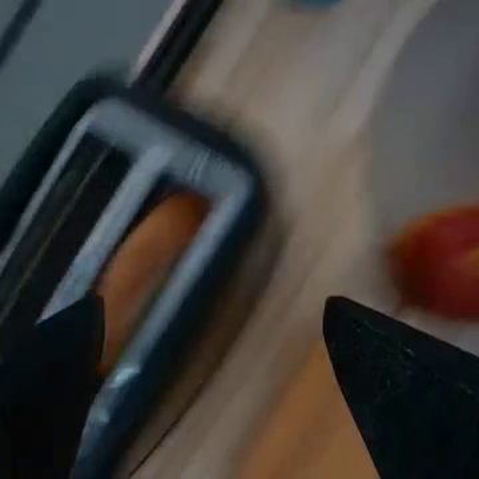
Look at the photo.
**Question:** Sideways distance, fingertips to the bagel near (148,260) in mm? A rough figure will do.
**Answer:** Left by 26 millimeters

**Question:** In the direction the fingers point, how far is the bagel near (148,260) ahead of the jaws in mm? A rough figure will do.
**Answer:** 74 millimeters

